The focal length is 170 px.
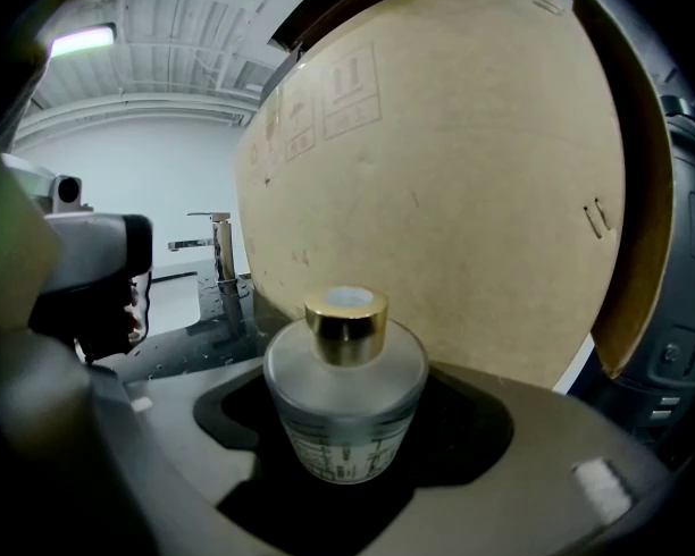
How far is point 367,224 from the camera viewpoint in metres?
0.111

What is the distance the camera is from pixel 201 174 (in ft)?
5.162

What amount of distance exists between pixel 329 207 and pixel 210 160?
2.701m

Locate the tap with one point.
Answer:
(222, 245)

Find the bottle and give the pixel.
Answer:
(344, 387)

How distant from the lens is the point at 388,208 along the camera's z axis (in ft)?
0.321

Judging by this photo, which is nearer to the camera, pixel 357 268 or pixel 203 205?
pixel 357 268

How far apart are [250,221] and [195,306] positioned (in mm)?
192

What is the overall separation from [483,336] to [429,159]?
0.102 metres

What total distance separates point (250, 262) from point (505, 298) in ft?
1.313

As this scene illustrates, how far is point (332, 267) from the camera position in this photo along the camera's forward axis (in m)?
0.150

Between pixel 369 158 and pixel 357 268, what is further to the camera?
pixel 357 268

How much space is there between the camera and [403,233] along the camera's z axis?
9.7 centimetres

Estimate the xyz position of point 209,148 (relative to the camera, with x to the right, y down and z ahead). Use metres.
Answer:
(-1.779, -1.666, 1.526)

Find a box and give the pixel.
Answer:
(437, 194)

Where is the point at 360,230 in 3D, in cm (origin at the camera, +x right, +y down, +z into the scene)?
(0.9, -3.3, 11.7)

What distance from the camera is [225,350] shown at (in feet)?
0.538

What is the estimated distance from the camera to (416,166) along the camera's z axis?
0.079 meters

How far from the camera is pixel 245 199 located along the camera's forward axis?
262 mm

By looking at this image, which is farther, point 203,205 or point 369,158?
point 203,205
